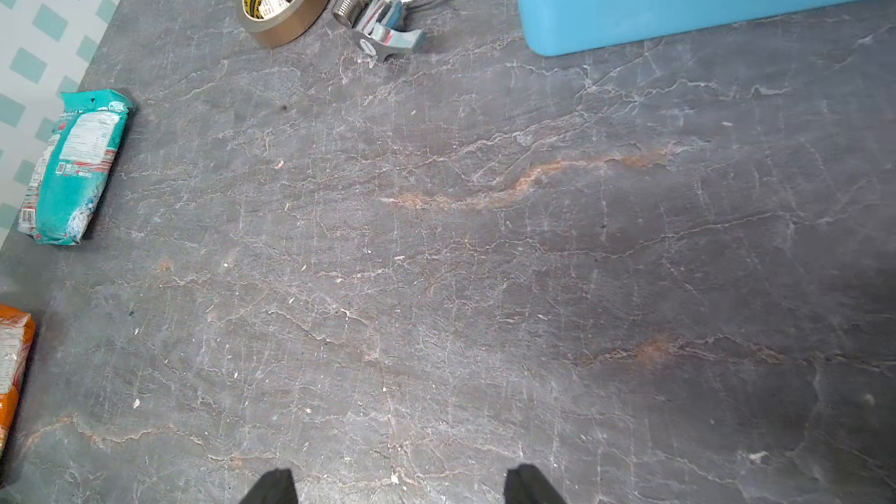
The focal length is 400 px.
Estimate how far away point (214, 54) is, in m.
0.409
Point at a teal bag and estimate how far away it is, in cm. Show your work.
Location: (73, 167)
Endpoints: (45, 243), (101, 90)
Apparent size = sqrt((101 - 45)**2 + (243 - 90)**2) = 163 px
Actual size ~ 17.2 cm
Distance from the camera = focal length * actual size / apparent size = 400 * 17.2 / 163 = 42.2 cm
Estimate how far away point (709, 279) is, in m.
0.198
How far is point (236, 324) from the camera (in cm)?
31.2
